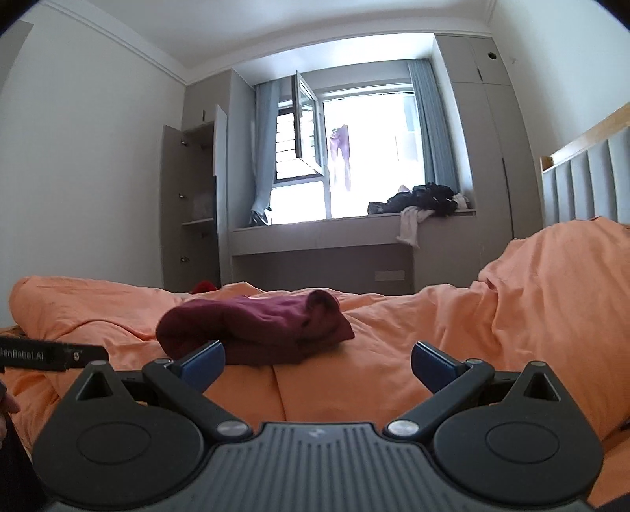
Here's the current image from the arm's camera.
Operator: Give me the range from the camera to the surface at x=420, y=227.
Options: 2.8 feet | 6.1 feet | 13.3 feet
Robot: 6.1 feet
Operator: Could you figure out which of the surface at x=437, y=169 and the surface at x=210, y=307 is farther away?
Options: the surface at x=210, y=307 | the surface at x=437, y=169
Robot: the surface at x=437, y=169
Operator: What is the distance between the camera and the surface at x=423, y=330?
Options: 1.4 feet | 0.5 feet | 0.8 feet
Robot: 1.4 feet
Operator: What's the distance from my viewpoint to the surface at x=92, y=126?
Options: 4.5 feet | 9.0 feet
Robot: 4.5 feet
Operator: how far away is the surface at x=486, y=128 from the camera in this shot
Options: 10.7 feet | 5.5 feet
Robot: 5.5 feet
Operator: In this image, is the surface at x=521, y=154 over 3 feet away from the camera?
Options: No | Yes
Robot: Yes
Operator: Length of the straight line joining the surface at x=420, y=227 and the surface at x=92, y=126?
Options: 4.3 feet | 7.9 feet
Robot: 7.9 feet
